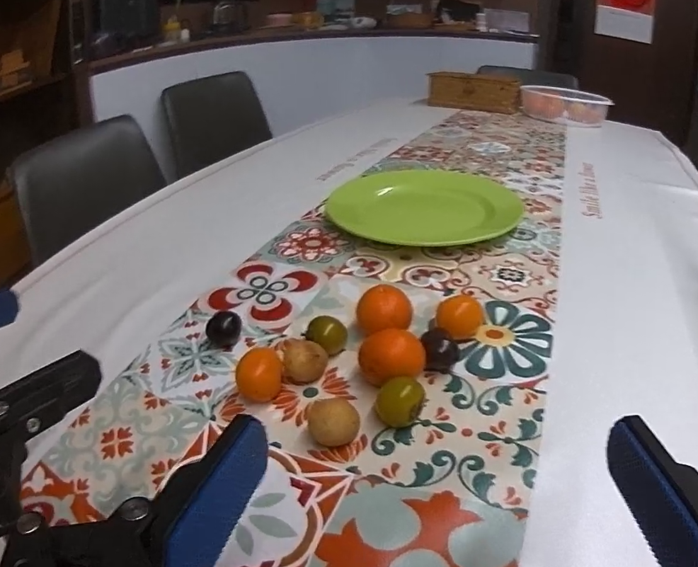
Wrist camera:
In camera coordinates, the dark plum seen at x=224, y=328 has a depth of three hundred two millimetres.
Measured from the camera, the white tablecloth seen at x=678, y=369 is two hundred forty millimetres away.
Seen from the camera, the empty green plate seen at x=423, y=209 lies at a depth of four hundred eighty-three millimetres.
